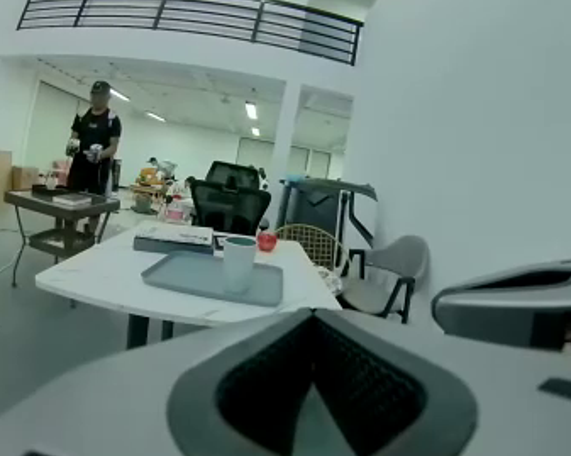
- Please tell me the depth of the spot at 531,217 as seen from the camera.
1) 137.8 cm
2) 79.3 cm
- 2
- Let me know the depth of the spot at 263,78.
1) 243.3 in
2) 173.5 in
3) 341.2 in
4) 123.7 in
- 4
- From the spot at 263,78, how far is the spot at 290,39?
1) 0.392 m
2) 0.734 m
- 2
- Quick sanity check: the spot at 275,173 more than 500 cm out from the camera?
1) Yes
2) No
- 2
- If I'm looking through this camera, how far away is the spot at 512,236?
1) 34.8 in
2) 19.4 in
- 1
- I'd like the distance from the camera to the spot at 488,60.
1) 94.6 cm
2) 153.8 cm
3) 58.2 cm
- 1
